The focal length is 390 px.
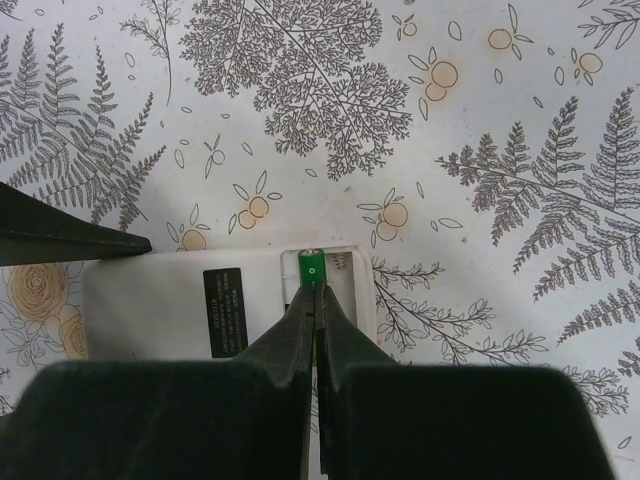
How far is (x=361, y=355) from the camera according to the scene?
0.272ft

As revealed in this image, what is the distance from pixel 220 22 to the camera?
7.24 inches

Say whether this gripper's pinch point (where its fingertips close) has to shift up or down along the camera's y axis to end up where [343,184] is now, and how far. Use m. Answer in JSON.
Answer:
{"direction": "up", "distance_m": 0.045}

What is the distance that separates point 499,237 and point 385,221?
45mm

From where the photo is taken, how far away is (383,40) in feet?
0.540

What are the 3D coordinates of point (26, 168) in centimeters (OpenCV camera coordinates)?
(-16.1, -4.2, 21.3)

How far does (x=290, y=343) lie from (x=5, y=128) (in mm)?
229

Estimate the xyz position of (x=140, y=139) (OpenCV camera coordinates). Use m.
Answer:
(-0.089, -0.052, 0.194)

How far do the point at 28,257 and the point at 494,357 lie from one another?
0.182m

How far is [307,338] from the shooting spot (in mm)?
94

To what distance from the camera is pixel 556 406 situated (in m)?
0.032

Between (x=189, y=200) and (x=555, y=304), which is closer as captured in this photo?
(x=555, y=304)

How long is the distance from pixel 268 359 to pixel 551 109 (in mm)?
141

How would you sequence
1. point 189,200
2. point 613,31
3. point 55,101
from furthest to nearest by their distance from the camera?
point 55,101, point 189,200, point 613,31

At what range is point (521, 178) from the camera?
15.0 cm

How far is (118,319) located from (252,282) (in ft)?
0.224

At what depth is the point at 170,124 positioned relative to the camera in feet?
0.623

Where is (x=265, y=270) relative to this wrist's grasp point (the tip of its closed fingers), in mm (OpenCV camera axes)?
(-22, -8, 17)

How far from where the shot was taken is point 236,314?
6.55 inches

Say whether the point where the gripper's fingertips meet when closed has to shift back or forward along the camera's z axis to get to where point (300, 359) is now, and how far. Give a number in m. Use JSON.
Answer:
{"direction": "back", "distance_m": 0.069}

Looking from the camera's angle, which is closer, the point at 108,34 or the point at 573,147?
the point at 573,147

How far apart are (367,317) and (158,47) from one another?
0.164 metres

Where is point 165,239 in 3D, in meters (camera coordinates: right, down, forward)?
(-0.075, -0.002, 0.190)

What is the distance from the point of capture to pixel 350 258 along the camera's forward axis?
0.166 m

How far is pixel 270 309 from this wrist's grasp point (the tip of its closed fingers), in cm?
2.6

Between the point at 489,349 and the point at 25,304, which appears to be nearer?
the point at 489,349

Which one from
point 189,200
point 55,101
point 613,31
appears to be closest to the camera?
point 613,31
